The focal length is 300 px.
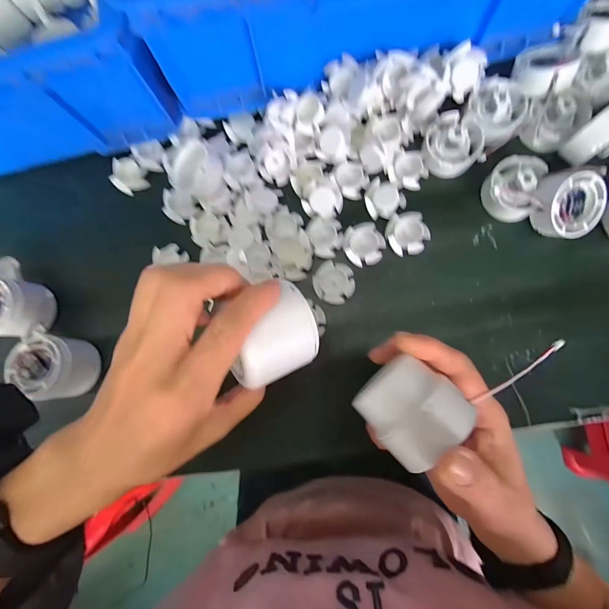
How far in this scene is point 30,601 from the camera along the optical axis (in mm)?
444

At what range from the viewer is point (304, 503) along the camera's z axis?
0.385m

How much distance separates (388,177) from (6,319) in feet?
1.335

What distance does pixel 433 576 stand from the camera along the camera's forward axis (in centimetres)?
20.9

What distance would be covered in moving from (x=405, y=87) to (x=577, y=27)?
17.6 centimetres

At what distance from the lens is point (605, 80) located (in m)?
0.293

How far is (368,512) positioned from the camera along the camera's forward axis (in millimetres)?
361

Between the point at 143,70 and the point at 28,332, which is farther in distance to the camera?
the point at 28,332

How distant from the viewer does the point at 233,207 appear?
336 mm

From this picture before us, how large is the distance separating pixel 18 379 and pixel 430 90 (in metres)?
0.475

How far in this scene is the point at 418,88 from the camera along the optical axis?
28.8cm

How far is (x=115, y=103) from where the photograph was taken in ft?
0.987

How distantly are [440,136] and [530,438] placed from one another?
43.70 inches

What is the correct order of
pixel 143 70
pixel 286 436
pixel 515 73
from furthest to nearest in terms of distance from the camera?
pixel 286 436 > pixel 515 73 > pixel 143 70

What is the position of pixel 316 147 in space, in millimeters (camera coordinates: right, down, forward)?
(14, -173, 330)

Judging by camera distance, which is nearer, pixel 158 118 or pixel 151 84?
pixel 151 84

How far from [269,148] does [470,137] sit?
20.6 centimetres

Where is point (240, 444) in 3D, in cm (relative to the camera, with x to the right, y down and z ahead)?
(-8.7, 19.0, 40.6)

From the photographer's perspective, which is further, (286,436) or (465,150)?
(286,436)

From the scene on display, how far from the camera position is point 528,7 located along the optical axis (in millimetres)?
276

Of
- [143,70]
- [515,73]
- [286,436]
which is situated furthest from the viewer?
[286,436]

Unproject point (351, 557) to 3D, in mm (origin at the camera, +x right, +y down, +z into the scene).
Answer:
(38, 206, 245)

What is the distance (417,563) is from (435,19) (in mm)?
458
